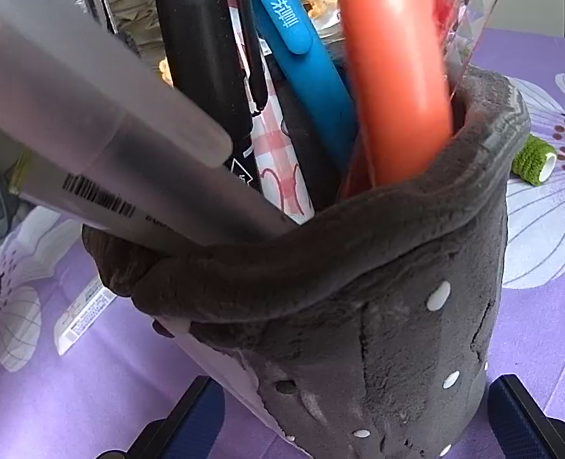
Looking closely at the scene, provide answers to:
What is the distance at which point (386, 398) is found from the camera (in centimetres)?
5.8

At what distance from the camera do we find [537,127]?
0.633 feet

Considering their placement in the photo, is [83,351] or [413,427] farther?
[83,351]

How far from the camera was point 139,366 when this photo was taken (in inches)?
6.43

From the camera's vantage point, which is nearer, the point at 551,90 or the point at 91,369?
the point at 91,369

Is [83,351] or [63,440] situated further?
[83,351]

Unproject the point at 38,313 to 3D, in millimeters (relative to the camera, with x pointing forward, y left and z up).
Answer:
(225, 166, -49)

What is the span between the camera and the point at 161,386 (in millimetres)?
151

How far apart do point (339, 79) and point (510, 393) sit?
89 mm

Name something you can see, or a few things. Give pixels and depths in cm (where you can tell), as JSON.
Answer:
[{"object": "grey plush holder", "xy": [380, 322]}, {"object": "orange pen", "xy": [393, 79]}, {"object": "blue pen", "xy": [291, 27], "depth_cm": 6.8}]

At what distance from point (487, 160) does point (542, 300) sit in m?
0.114

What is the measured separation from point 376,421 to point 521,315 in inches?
3.53

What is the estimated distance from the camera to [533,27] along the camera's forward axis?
1.470ft

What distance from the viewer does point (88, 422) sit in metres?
0.150

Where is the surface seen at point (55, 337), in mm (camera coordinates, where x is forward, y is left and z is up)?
(200, 137, -58)

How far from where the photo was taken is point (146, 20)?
3.223 feet

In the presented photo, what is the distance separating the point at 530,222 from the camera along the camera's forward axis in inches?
5.84

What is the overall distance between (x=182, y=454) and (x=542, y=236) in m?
0.156
